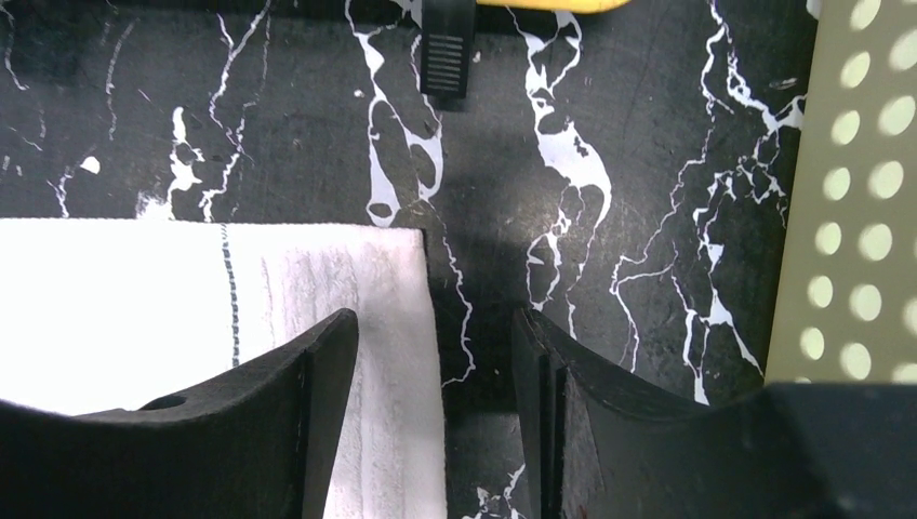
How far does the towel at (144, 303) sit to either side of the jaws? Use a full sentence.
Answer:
I need to move sideways to line up with the towel, and the move is 95 mm left.
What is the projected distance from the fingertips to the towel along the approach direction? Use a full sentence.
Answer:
The along-axis distance from the fingertips to the towel works out to 7 mm.
